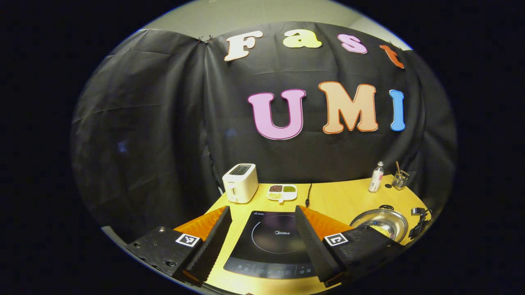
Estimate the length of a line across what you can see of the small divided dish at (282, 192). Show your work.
Real size ≈ 15.3 cm
Edges: (267, 193), (297, 193)
Apparent size = 297 − 267 = 30 px
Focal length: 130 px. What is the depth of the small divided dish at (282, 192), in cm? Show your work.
Depth = focal length × real size ÷ apparent size = 130 × 15.3 ÷ 30 = 66.3 cm
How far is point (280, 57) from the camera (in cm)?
56.9
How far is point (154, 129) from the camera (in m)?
0.443
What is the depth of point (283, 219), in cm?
41.1
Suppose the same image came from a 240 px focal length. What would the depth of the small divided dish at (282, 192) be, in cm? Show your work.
Depth = focal length × real size ÷ apparent size = 240 × 15.3 ÷ 30 = 122.4 cm
